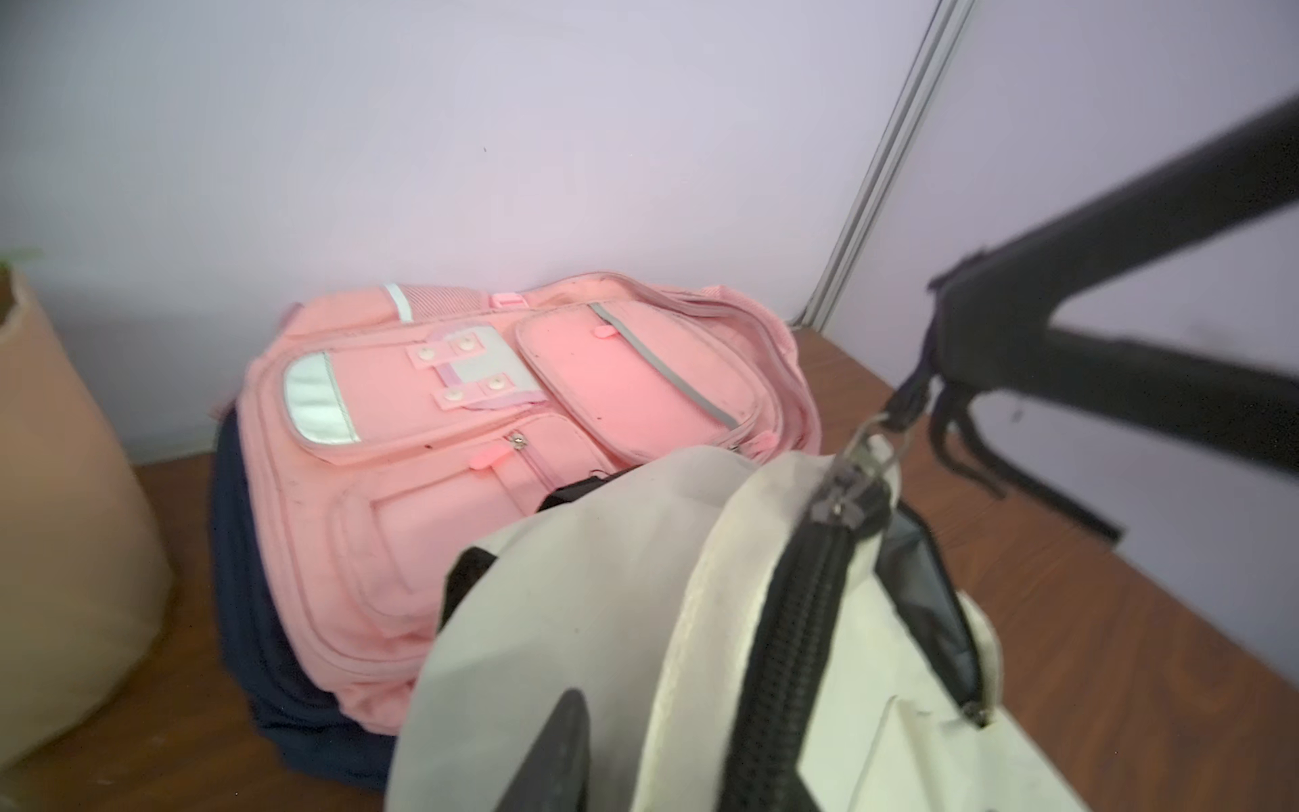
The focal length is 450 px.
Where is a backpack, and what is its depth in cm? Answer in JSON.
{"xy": [426, 404], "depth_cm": 31.3}
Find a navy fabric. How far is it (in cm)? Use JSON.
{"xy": [327, 746], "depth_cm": 22.7}
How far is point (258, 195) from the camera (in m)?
0.328
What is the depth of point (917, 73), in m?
0.555
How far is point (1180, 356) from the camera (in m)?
0.063
